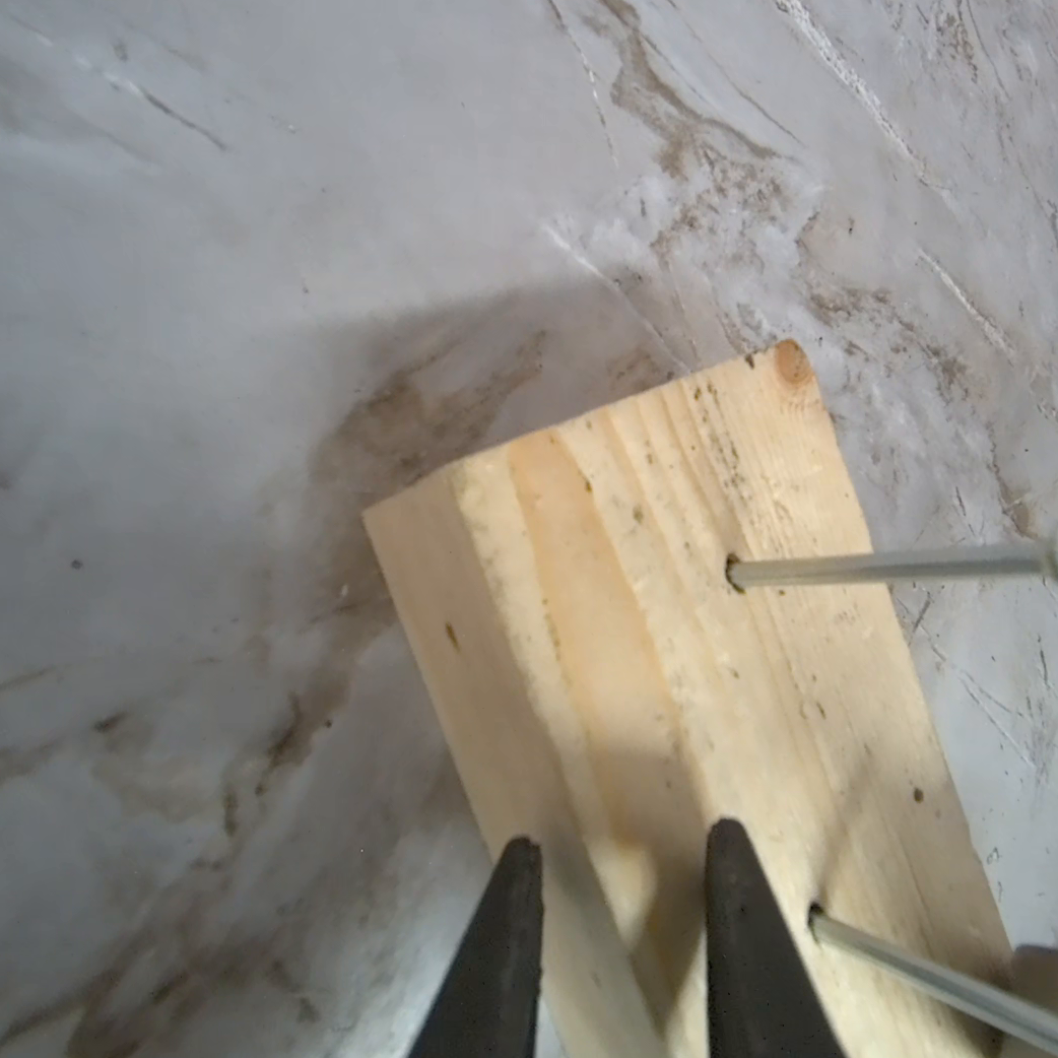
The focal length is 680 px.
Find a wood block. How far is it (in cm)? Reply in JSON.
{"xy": [652, 703], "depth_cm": 9.4}
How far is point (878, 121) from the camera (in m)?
0.236
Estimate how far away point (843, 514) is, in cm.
12.5
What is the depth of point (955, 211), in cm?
25.9
